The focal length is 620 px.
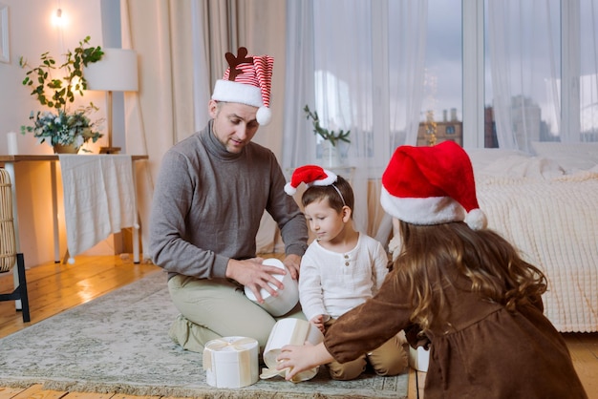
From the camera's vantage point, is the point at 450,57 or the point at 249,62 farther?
the point at 450,57

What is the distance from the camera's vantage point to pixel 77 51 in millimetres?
3943

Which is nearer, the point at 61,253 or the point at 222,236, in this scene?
the point at 222,236

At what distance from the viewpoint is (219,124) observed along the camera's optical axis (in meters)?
1.99

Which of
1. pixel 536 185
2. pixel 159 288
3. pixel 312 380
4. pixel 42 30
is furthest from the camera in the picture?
pixel 42 30

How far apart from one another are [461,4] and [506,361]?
13.1ft

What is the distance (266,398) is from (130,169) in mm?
2465

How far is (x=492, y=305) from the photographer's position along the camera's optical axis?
115 cm

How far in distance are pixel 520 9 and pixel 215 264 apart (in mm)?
3432

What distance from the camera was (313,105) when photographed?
457cm

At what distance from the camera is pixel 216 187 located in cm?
204

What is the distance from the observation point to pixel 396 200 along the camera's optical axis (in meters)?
1.21

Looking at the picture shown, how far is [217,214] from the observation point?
2.05 m

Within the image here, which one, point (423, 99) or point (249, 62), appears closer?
point (249, 62)

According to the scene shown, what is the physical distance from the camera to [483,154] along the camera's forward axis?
3697 mm

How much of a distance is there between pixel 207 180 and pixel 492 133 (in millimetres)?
3123

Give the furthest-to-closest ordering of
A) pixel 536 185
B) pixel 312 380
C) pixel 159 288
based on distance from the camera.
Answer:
1. pixel 159 288
2. pixel 536 185
3. pixel 312 380

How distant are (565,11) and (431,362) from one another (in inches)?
151

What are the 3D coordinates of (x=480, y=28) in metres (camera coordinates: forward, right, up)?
(4.59, 1.34, 1.26)

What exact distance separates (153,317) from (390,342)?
1.16 m

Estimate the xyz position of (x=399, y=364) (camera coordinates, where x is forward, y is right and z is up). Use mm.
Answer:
(1849, 299, -490)

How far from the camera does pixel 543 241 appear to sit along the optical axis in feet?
7.15

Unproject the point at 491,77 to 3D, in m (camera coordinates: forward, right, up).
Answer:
(4.52, 1.40, 0.88)
